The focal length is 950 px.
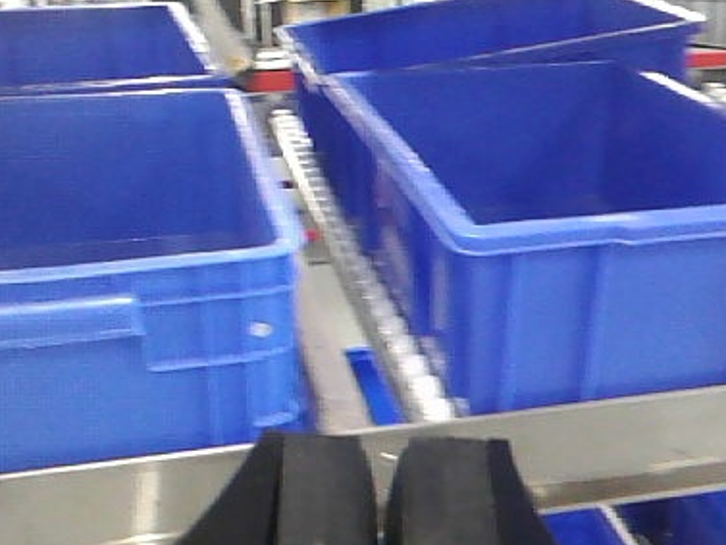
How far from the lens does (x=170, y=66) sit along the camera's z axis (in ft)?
4.551

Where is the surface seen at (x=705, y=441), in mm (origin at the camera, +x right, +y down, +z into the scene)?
(255, 127, 712)

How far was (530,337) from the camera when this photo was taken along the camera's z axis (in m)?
0.677

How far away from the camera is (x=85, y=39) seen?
1365 mm

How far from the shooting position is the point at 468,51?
144.5cm

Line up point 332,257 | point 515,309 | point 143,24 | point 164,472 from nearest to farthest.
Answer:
1. point 164,472
2. point 515,309
3. point 332,257
4. point 143,24

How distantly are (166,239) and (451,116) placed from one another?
351 millimetres

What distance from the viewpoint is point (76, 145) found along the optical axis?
3.130 feet

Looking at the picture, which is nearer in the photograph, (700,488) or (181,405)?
(181,405)

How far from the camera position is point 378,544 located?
0.349 ft

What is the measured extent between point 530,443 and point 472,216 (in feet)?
1.626

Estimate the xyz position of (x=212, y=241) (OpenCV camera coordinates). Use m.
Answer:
(-0.159, -0.033, 1.003)

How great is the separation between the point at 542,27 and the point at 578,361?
0.903 metres

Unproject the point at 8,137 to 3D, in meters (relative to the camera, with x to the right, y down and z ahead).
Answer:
(-0.348, -0.132, 0.937)

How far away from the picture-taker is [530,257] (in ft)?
2.125

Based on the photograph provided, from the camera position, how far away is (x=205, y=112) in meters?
0.966

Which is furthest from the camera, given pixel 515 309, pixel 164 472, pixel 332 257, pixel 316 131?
pixel 316 131

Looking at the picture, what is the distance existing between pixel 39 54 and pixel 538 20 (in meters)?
0.739

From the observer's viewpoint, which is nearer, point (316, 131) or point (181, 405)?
point (181, 405)

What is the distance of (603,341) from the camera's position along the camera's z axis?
689 mm

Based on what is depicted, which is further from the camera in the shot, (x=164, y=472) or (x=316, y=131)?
(x=316, y=131)

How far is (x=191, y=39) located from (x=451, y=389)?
0.727 metres
